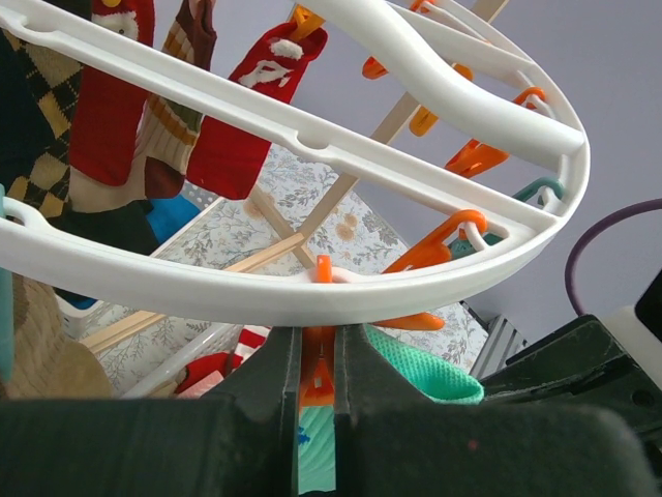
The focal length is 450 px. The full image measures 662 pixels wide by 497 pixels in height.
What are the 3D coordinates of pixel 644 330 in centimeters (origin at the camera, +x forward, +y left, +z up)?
(21.0, -14.9, -3.9)

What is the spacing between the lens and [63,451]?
1.24 inches

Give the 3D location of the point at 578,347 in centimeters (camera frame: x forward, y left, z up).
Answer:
(20.8, -11.6, -4.7)

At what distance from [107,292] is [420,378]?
0.310 ft

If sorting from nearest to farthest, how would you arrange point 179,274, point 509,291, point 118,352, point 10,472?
1. point 10,472
2. point 179,274
3. point 118,352
4. point 509,291

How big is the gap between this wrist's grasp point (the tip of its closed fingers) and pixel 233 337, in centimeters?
40.7

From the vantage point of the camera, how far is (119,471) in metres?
0.031

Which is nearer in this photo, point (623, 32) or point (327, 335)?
point (327, 335)

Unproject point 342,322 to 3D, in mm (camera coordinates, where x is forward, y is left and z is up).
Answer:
(117, -3, -20)

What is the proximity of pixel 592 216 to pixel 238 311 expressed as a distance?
2.652 feet

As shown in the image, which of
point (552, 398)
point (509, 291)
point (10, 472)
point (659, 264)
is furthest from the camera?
point (509, 291)

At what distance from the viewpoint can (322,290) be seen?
0.357 ft

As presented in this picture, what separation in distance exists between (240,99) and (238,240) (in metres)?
0.565

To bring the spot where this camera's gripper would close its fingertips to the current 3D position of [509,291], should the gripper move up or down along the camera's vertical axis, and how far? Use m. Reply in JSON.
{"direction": "down", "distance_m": 0.069}

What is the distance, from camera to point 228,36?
2.556 ft

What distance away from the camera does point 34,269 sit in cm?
10.3

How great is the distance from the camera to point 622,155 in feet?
2.279

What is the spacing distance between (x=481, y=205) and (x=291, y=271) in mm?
586

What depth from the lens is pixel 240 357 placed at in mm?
517

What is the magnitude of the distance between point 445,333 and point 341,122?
484mm

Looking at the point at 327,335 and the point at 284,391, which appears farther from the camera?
the point at 327,335

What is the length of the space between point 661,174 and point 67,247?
0.814m

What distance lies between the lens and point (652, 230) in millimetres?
719

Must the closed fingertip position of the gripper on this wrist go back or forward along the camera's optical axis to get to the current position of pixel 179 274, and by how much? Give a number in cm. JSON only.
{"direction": "back", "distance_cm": 4.7}

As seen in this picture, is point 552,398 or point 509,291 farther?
point 509,291

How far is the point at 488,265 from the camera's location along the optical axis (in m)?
0.136

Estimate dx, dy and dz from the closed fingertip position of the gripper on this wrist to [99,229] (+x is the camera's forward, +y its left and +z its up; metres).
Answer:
(0.373, 0.271, 0.043)
